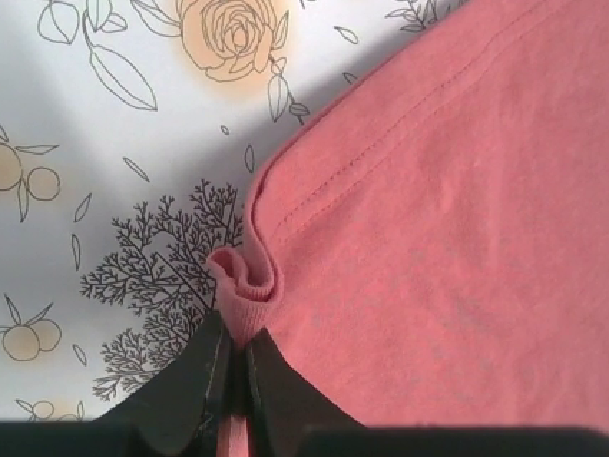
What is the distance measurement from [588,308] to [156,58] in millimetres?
214

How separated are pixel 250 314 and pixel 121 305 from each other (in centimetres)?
4.4

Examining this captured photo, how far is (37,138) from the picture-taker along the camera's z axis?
128 mm

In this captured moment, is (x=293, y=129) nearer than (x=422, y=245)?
Yes

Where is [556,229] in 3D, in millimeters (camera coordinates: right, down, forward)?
(97, 1, 230)

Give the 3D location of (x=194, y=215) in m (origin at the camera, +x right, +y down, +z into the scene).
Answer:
(-0.031, -0.004, 0.154)

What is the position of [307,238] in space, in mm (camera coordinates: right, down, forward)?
(1, 3, 171)

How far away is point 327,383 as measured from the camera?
0.19 metres

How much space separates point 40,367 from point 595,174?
211 millimetres

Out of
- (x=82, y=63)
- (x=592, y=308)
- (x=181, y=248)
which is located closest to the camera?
(x=82, y=63)

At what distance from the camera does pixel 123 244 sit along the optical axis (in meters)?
0.15

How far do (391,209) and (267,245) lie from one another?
0.05 meters

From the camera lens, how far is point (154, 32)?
135mm

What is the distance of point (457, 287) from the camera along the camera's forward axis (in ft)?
0.69

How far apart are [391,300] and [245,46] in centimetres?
9.8

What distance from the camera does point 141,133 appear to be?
5.51 inches

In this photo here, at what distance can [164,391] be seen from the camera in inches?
3.48

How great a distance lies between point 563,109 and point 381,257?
0.285 ft

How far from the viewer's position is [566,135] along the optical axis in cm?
21.6

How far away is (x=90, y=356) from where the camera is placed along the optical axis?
5.94 inches

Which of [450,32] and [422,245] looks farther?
[422,245]

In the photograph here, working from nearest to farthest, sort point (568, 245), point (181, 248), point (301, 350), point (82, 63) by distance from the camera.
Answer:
point (82, 63), point (181, 248), point (301, 350), point (568, 245)

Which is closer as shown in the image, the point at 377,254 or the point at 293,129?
the point at 293,129
